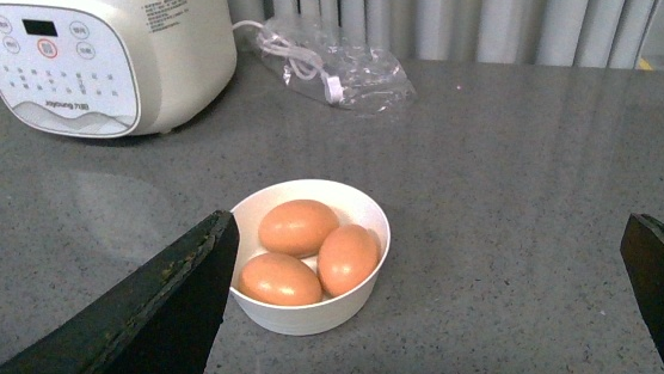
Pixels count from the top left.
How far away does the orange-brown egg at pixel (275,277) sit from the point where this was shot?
298 millimetres
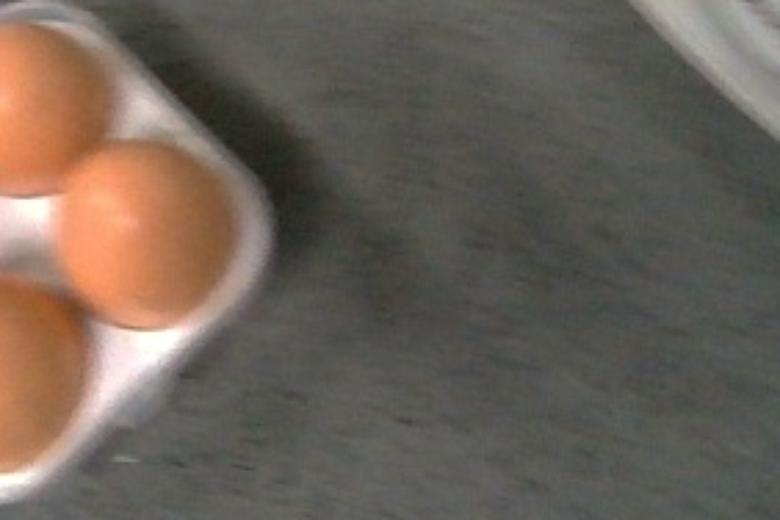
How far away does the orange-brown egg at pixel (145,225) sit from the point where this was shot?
233 millimetres
